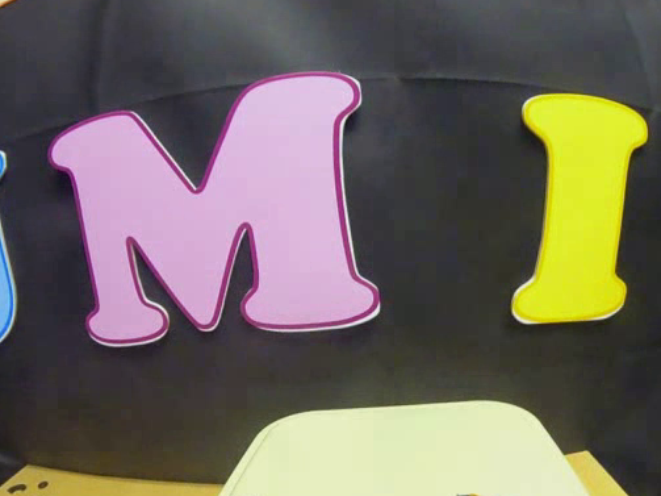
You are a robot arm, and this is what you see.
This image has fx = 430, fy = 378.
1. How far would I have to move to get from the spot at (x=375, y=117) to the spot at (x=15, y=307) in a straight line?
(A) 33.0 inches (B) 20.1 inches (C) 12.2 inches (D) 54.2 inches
B
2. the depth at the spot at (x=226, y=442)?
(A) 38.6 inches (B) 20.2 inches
B
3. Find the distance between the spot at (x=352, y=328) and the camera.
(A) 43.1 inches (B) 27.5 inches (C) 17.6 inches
C
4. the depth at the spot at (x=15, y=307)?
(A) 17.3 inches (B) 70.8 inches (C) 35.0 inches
A
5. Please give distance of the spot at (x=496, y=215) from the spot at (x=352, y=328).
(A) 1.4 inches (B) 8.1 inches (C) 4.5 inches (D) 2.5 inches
B
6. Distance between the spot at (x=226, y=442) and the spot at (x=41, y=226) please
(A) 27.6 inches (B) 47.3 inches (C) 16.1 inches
C
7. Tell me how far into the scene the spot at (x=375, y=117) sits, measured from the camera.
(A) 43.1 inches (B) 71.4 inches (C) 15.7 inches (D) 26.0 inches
C
